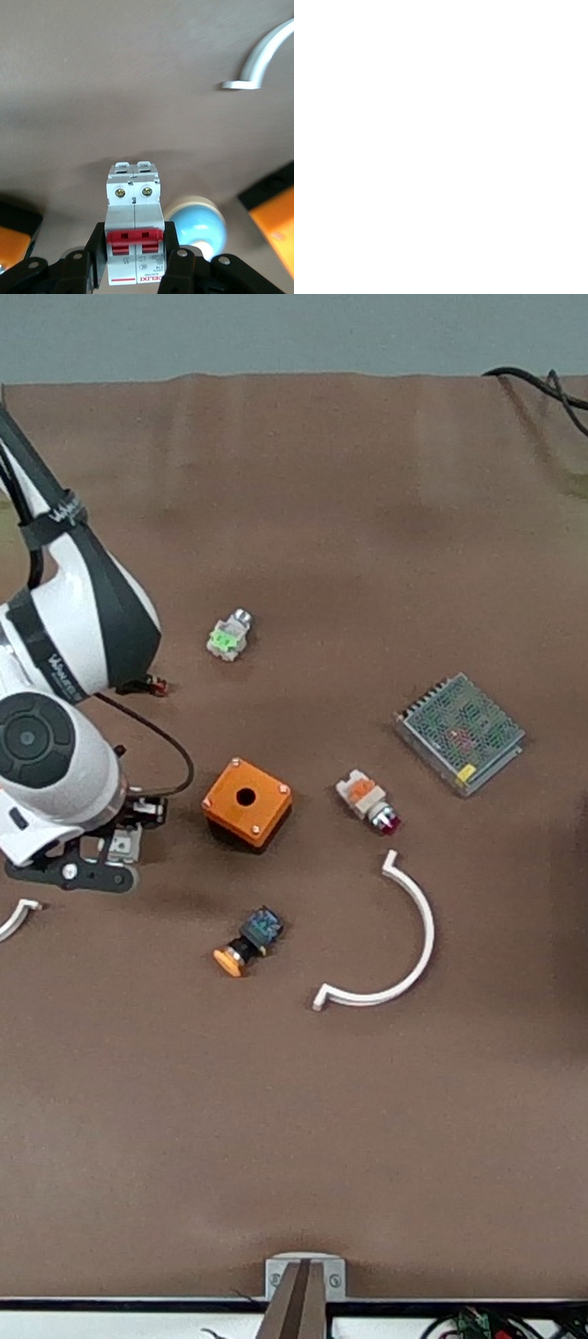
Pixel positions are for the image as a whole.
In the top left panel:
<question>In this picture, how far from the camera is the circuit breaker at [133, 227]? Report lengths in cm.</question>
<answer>13.9</answer>
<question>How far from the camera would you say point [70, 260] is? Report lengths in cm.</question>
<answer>11.3</answer>
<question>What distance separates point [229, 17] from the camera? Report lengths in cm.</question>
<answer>19.0</answer>
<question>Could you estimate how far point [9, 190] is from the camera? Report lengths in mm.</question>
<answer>226</answer>
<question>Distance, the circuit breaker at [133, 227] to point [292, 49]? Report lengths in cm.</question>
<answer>19.6</answer>
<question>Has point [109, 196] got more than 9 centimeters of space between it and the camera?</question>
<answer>yes</answer>
